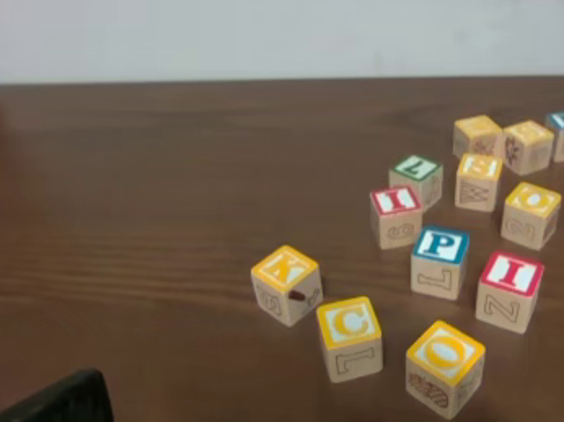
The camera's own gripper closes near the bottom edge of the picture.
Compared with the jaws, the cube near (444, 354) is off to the right.
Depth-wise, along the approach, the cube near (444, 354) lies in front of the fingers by 0.132 m.
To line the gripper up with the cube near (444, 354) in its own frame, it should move 0.042 m to the right and 0.103 m down.
